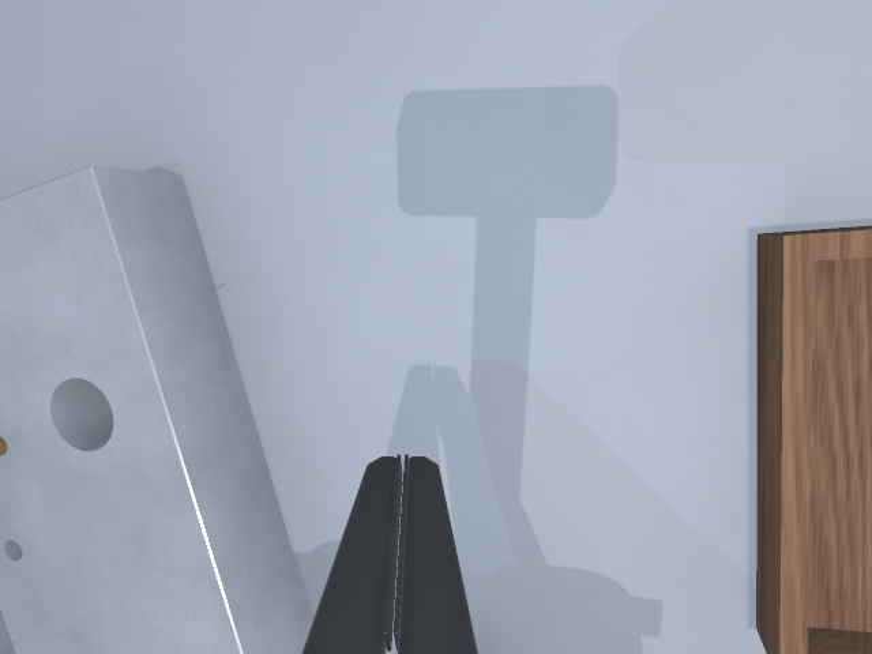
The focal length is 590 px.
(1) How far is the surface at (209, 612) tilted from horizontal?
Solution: approx. 0 degrees
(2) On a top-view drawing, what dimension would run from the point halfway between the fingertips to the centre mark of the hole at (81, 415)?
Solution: approx. 10.5cm
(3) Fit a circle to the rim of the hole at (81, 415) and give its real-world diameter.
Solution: approx. 2.2cm
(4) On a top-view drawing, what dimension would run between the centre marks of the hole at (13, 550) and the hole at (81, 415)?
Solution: approx. 5.7cm
